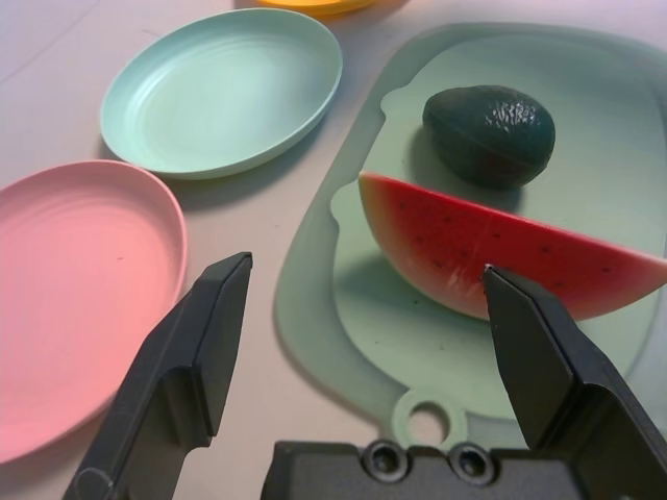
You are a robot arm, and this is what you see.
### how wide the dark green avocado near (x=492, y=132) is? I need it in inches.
2.7 in.

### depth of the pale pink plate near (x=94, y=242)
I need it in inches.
11.0 in.

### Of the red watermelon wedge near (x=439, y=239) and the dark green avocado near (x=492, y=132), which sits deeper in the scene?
The dark green avocado.

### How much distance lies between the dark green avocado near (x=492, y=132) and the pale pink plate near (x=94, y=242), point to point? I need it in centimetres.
26.2 cm.

